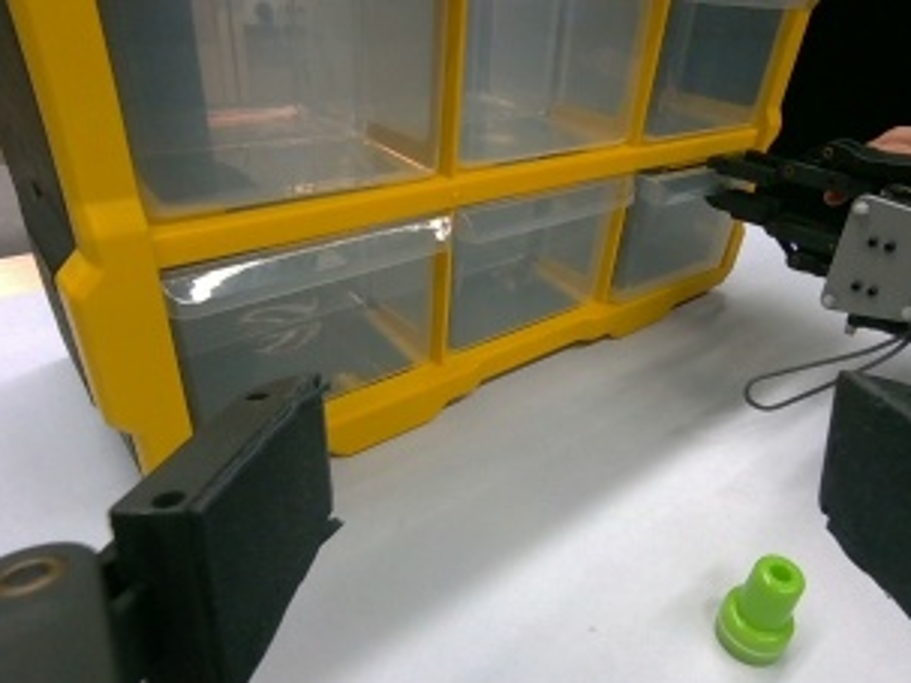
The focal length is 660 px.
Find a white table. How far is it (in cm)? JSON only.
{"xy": [536, 452], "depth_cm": 31.7}
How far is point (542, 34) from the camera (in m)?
0.28
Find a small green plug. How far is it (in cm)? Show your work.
Pixel: (765, 612)
Endpoints: (736, 659), (786, 560)
Apparent span = √((786 - 736)² + (659 - 560)²) = 111 px
True span ≈ 4.1 cm
Distance = focal length · true span / apparent span = 660 · 4.1 / 111 = 24.4 cm
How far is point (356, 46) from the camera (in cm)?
22.0
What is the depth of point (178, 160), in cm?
19.9
